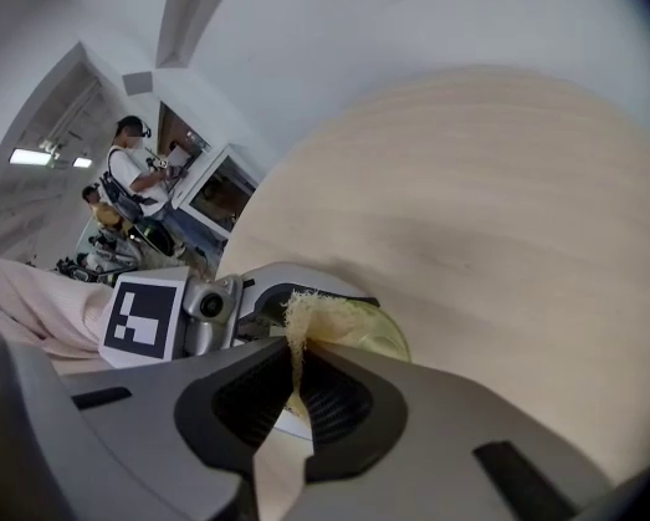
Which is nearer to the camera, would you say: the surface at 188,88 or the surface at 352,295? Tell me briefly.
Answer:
The surface at 352,295, it seems.
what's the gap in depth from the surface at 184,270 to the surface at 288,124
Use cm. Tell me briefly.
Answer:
Just about 64.7 cm.
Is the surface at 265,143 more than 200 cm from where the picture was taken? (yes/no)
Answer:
No
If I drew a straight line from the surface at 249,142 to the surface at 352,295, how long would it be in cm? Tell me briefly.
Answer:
Approximately 128.1 cm.
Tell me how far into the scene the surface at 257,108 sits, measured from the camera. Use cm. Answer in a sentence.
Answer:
It's about 72.5 cm away.
